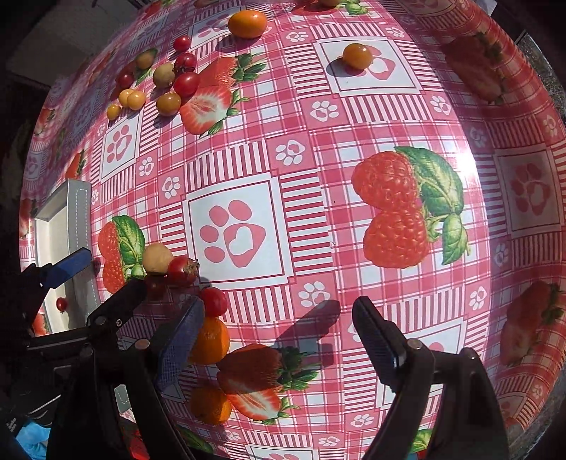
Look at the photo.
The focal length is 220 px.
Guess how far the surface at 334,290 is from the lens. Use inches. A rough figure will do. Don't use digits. Five inches
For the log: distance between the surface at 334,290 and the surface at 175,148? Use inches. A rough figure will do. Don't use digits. Seven inches
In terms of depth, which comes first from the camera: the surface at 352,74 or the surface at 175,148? The surface at 352,74
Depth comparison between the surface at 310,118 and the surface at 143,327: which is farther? The surface at 143,327
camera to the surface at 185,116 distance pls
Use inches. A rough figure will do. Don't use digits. Six inches
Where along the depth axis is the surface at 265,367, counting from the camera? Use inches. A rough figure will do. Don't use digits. Six inches
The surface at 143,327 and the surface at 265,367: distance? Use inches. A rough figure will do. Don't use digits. Five inches
